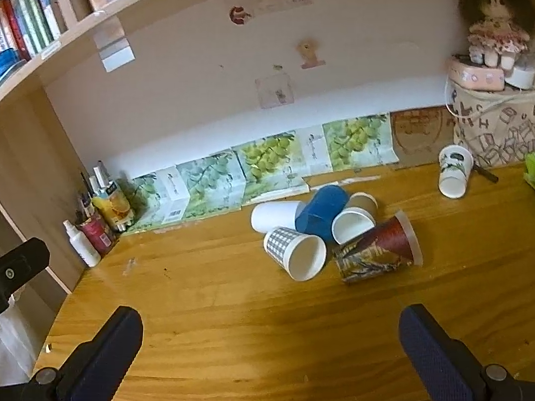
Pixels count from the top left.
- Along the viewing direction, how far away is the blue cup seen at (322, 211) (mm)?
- 484 millimetres.
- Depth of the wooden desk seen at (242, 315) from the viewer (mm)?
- 435 millimetres.
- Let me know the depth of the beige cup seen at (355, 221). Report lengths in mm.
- 449 millimetres.
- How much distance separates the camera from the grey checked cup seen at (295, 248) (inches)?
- 16.7 inches.
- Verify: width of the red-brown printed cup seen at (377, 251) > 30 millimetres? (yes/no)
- Yes.
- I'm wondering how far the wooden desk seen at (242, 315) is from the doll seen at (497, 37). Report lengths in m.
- 0.673 metres.
